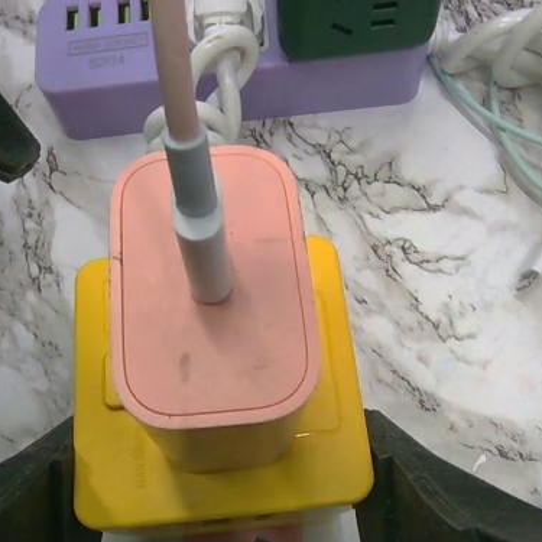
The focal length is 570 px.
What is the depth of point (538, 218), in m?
0.221
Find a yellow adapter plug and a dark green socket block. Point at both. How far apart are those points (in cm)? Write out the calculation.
Yellow adapter plug: pixel (223, 470), depth ≈ 10.5 cm
Dark green socket block: pixel (346, 29), depth ≈ 19.8 cm
Offset across the image ≈ 14.0 cm
Depth offset = 19.8 - 10.5 = 9.3 cm
Distance = √(offset across the image² + depth offset²) = √(14.0² + 9.3²) = 16.8 cm
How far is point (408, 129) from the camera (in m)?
0.240
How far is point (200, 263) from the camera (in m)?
0.068
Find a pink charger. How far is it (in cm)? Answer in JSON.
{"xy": [213, 310], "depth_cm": 7.5}
